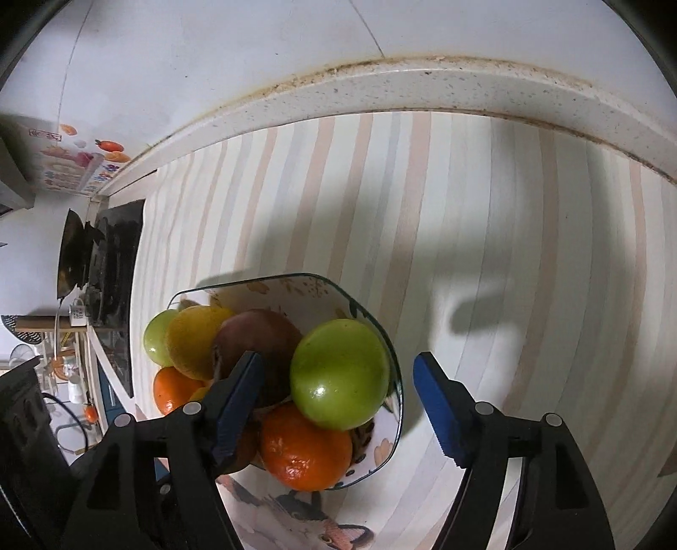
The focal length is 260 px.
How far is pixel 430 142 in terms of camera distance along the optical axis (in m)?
0.156

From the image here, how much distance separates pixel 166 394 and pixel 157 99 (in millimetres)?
307

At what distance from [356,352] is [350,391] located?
0.71 inches

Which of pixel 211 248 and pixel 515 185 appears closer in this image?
pixel 515 185

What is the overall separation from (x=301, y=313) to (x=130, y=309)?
1.353 ft

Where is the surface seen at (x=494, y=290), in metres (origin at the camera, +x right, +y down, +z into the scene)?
(0.094, 0.001, 0.137)

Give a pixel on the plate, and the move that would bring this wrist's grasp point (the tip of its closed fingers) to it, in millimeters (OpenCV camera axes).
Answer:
[397, 406], offset (33, 30, 4)

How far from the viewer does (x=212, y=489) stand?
4.3 centimetres

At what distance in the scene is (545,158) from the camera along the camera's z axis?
0.118 metres

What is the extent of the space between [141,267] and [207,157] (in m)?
0.230

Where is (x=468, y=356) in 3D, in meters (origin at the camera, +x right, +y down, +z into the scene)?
(0.080, 0.042, 0.143)

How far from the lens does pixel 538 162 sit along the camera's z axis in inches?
4.74

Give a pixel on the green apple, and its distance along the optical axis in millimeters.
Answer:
(339, 375), 111 millimeters

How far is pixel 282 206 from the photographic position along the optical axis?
21.2 centimetres

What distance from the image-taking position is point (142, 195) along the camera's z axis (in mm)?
384

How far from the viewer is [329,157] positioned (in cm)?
19.3

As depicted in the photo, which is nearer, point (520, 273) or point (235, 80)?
point (520, 273)

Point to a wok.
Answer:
(70, 255)

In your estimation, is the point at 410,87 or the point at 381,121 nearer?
the point at 410,87

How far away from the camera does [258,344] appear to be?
13.9cm
